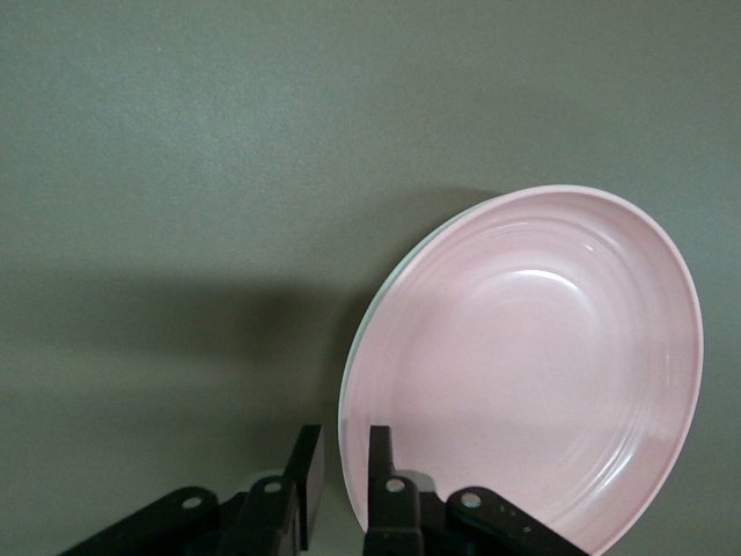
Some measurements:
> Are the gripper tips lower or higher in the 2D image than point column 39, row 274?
In the 2D image, the gripper tips appear lower than point column 39, row 274.
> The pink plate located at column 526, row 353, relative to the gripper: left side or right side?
From what I can see, right.
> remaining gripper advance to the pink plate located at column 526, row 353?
Roughly 6.5 centimeters.
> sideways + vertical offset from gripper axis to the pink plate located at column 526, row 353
Move the gripper 8.7 centimeters to the right and 2.1 centimeters up.
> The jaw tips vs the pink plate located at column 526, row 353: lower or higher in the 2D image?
The jaw tips are lower in the 2D image.
